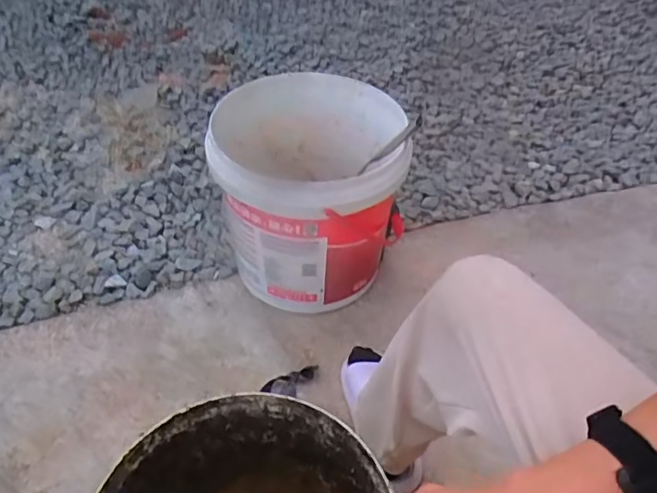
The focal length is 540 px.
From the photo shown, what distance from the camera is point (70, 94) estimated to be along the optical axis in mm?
1375

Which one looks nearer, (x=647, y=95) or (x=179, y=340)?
(x=179, y=340)

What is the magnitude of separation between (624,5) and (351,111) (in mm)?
1657

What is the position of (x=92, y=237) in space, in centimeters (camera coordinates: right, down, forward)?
(-46.9, -1.8, 107.0)

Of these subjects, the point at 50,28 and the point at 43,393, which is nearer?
the point at 43,393

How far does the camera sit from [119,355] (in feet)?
2.93

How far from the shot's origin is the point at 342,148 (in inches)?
41.41

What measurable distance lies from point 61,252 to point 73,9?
0.99 meters

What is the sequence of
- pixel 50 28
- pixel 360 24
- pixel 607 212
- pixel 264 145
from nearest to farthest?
1. pixel 264 145
2. pixel 607 212
3. pixel 50 28
4. pixel 360 24

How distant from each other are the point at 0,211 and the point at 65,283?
0.25 meters

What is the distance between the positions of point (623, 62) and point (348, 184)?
4.828 feet

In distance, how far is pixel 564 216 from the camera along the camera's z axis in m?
1.20

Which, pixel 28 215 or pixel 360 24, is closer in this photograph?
pixel 28 215

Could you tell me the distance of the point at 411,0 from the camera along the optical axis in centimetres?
187.6

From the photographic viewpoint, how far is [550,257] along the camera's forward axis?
109.0 cm

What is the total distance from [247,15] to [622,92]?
1189mm

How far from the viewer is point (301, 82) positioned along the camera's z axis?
0.94 meters

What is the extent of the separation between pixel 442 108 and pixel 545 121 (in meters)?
0.28

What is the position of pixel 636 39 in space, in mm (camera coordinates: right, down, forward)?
(1081, -727, 1886)

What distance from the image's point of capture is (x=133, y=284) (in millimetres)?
1003

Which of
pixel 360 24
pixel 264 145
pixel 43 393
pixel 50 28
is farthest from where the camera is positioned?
pixel 360 24

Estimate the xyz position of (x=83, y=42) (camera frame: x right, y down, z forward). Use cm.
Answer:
(-70.1, -58.4, 153.7)

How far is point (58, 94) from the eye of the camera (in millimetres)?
1371
